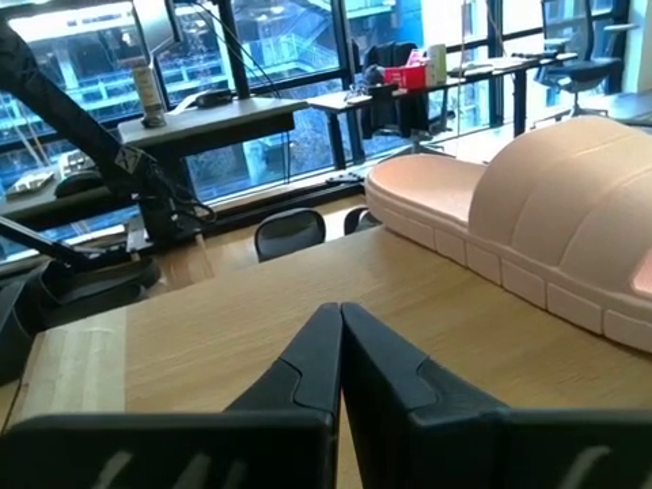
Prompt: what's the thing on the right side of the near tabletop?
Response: It's a pink slide sandal.

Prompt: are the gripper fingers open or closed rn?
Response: They look closed, with the tips together.

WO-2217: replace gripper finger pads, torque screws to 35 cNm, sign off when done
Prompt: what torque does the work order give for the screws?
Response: 35 cNm

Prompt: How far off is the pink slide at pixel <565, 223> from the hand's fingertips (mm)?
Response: Approximately 116 millimeters.

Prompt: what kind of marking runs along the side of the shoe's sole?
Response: The sole's side has grooves that split it into block-like segments.

